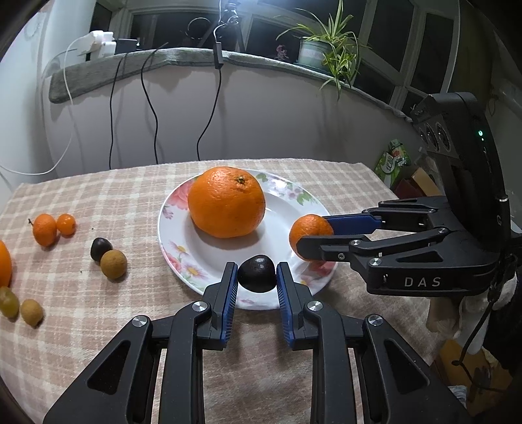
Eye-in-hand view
Sweeping the gripper from the image's right edge toward its left edge, which object does it meet first, the large orange seen at (227, 202) or the potted plant? Answer: the potted plant
If this scene were split into depth-ordered layers for compositing, would the layer for the dark chestnut-like fruit seen at (257, 273) sit above the layer for the large orange seen at (227, 202)? Answer: yes
From the camera's view, which side of the potted plant should I push, right or left, to slide it away from the large orange seen at (227, 202)? Answer: left
With two side-by-side cameras at this spot, which would have the smaller pixel offset between views: the large orange seen at (227, 202) or the potted plant? Answer: the potted plant
Imagine walking toward the camera from a point far beyond both objects along its line of sight. Which would you reach second, the potted plant or the dark chestnut-like fruit seen at (257, 273)? Answer: the dark chestnut-like fruit
Scanning the photo from top to bottom, which of the potted plant or the dark chestnut-like fruit seen at (257, 273) would you reach first? Answer: the potted plant
